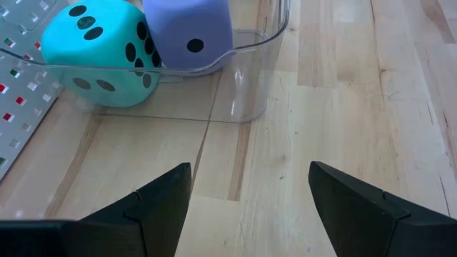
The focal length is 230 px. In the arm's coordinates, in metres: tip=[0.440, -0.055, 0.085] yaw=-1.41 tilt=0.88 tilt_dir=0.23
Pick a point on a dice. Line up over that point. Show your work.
Dice: pixel (189, 23)
Going straight down, the gripper lands at: (252, 212)
Gap right in the picture: about -0.051 m
Gap up in the picture: about 0.157 m
Picture right, in the arm's axes = (cos(yaw), sin(yaw)) = (cos(-1.41), sin(-1.41)) = (0.160, -0.987)
Picture up, in the arm's axes = (-sin(yaw), cos(yaw)) = (0.987, 0.160)
Move = gap right * picture right + gap up * picture up = -0.051 * (0.160, -0.987) + 0.157 * (0.987, 0.160) = (0.147, 0.075) m
Goal = tip + move = (0.440, -0.055) + (0.147, 0.075) = (0.587, 0.020) m
Distance to move = sqrt(0.147^2 + 0.075^2) = 0.165 m
Lined up already (within 0.02 m)? 0.165 >= 0.02, so no
